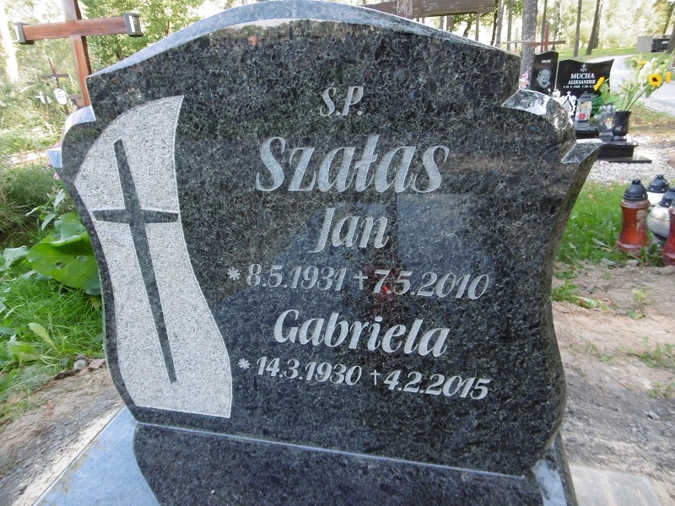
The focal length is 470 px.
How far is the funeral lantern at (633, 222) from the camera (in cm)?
200.0
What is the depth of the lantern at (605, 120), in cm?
485.0
